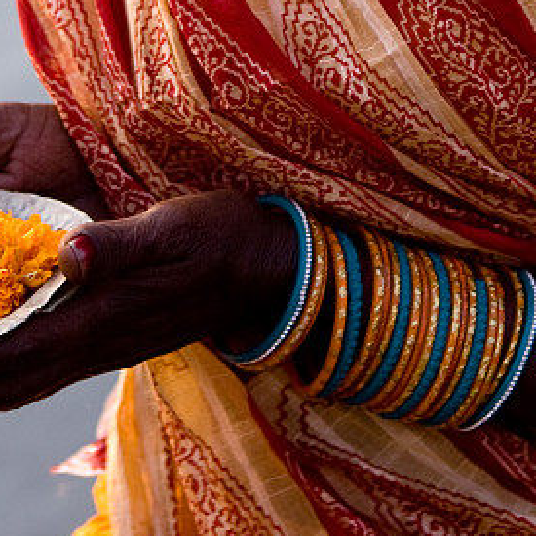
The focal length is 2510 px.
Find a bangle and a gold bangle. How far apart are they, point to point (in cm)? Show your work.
Bangle: at (297, 297), depth ~ 97.5 cm
Gold bangle: at (338, 314), depth ~ 97.6 cm
Gap across the image ~ 1.7 cm
Depth gap = 97.6 - 97.5 = 0.1 cm
Straight-line distance = sqrt(gap across the image**2 + depth gap**2) = sqrt(1.7**2 + 0.1**2) = 1.7 cm
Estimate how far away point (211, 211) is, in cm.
98.5
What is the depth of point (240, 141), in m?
0.999
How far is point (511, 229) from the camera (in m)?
1.020
